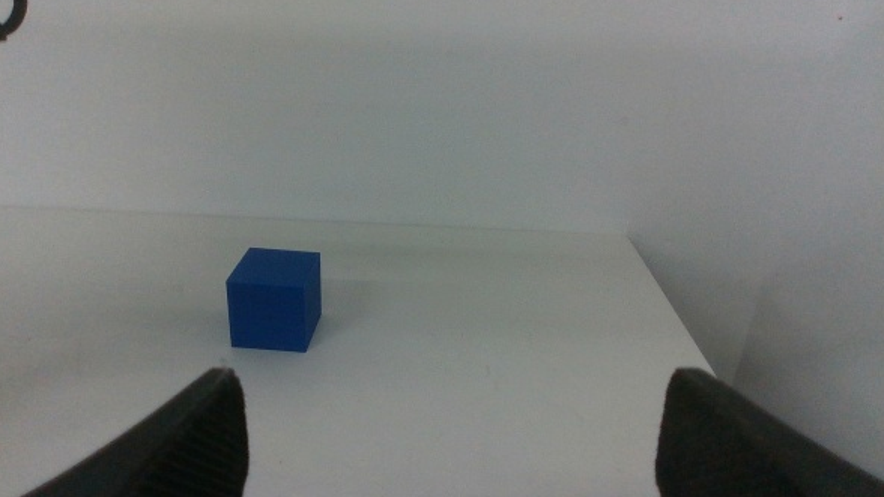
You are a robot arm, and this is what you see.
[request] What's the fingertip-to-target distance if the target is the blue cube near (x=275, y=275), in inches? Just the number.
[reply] 13.2
